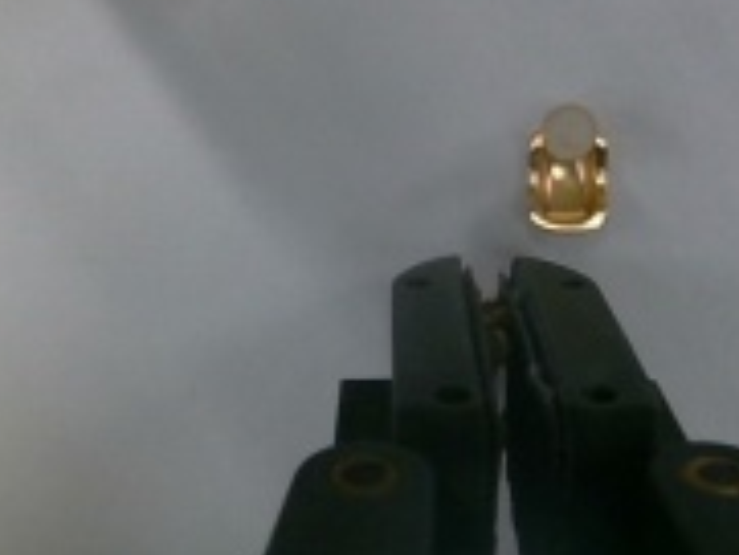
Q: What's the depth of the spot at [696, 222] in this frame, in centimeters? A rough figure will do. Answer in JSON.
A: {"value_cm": 11}
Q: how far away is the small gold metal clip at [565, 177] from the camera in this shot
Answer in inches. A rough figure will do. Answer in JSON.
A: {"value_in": 4}
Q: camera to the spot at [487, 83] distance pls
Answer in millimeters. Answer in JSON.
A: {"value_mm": 109}
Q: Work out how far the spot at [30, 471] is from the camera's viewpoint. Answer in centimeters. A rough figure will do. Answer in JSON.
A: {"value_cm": 13}
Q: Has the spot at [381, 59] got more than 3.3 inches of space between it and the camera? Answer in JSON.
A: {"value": true}
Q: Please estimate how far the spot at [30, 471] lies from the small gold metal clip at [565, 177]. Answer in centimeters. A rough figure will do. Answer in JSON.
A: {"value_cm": 9}
